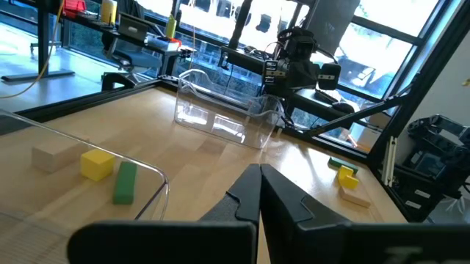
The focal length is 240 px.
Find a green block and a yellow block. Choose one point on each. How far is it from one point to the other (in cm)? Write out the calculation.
Green block: at (123, 196), depth ≈ 30.6 cm
Yellow block: at (97, 160), depth ≈ 32.9 cm
Offset across the image ≈ 6.4 cm
Depth offset = 32.9 - 30.6 = 2.3 cm
Distance = sqrt(offset across the image^2 + depth offset^2) = sqrt(6.4^2 + 2.3^2) = 6.8 cm
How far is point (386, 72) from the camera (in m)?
3.22
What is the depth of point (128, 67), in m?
2.87
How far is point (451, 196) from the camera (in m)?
0.73
